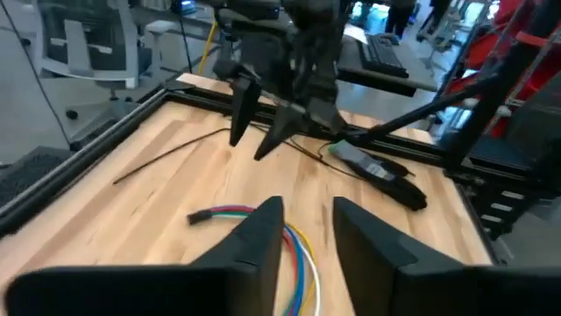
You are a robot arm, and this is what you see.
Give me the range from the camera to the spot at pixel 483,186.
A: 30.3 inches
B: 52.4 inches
A
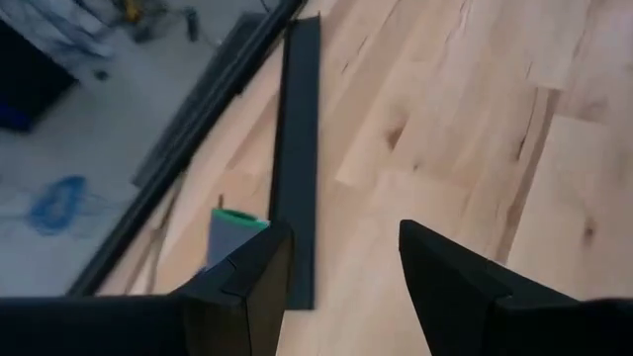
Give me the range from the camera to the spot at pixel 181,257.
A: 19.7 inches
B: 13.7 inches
B
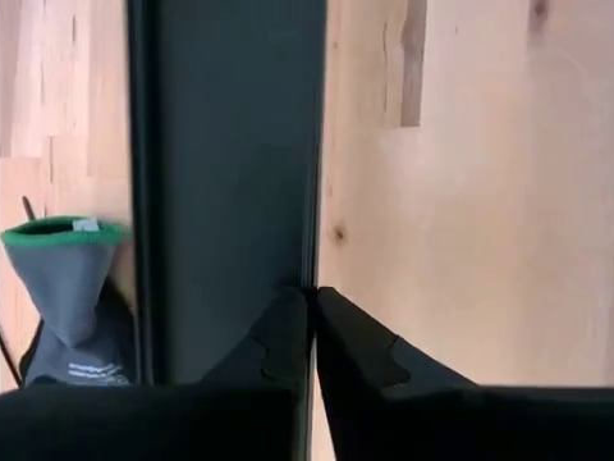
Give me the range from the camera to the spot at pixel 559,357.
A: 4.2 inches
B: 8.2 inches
B
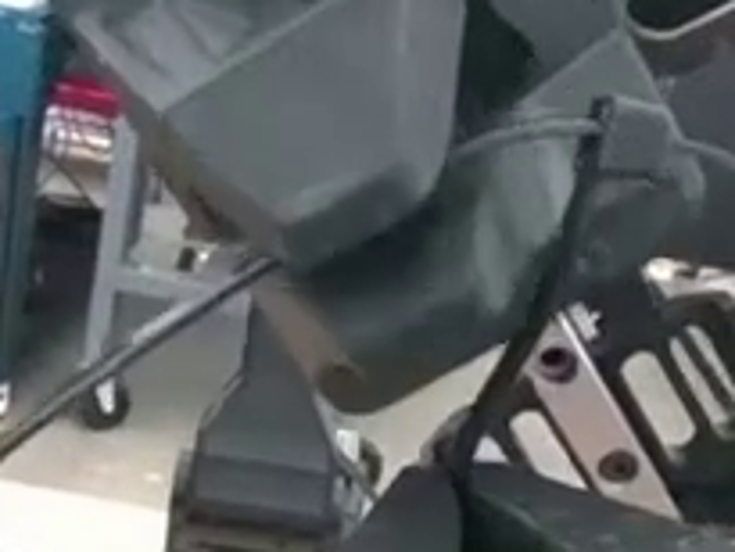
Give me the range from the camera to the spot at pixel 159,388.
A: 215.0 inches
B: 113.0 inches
B
